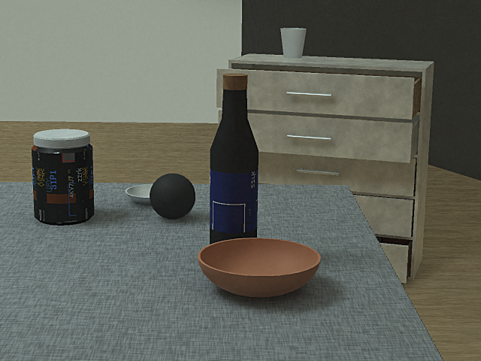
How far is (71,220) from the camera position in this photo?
4.170 ft

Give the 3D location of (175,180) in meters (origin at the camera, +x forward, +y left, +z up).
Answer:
(1.288, 0.093, 0.001)

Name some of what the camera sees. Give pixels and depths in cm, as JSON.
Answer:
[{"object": "bowl", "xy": [258, 262], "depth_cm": 108.5}, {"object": "jar", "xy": [62, 177], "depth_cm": 125.4}]

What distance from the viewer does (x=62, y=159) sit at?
4.095ft

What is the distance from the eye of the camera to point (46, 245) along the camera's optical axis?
1184 mm

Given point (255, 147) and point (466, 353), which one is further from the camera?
point (466, 353)

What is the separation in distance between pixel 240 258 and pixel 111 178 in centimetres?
321.1

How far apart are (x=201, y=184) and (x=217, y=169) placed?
1.404ft

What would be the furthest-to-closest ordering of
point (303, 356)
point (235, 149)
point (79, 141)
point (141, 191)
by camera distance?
point (141, 191)
point (79, 141)
point (235, 149)
point (303, 356)

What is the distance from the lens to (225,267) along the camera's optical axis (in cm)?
106.9

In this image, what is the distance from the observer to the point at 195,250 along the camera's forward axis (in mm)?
1173

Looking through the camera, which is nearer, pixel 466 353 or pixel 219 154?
pixel 219 154

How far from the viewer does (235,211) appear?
3.623 ft

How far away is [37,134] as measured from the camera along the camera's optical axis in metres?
1.276

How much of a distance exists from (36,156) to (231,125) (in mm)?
322

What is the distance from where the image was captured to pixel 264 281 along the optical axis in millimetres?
963

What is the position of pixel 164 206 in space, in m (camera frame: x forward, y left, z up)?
(1.282, 0.108, -0.037)

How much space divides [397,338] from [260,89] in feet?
6.266
